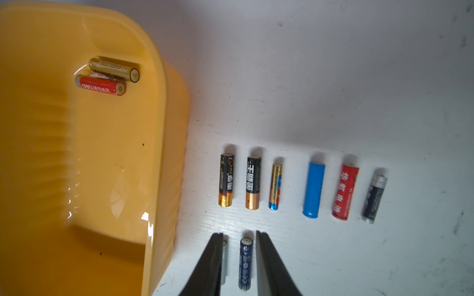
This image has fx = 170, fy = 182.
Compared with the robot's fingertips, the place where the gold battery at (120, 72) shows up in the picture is higher.
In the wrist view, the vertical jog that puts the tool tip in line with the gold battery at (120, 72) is 7.7 cm up.
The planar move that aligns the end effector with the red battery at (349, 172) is 9.9 cm to the right and 0.4 cm up.
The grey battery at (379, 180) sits 14.8 cm from the camera.
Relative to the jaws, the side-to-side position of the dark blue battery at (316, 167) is 7.2 cm to the right.
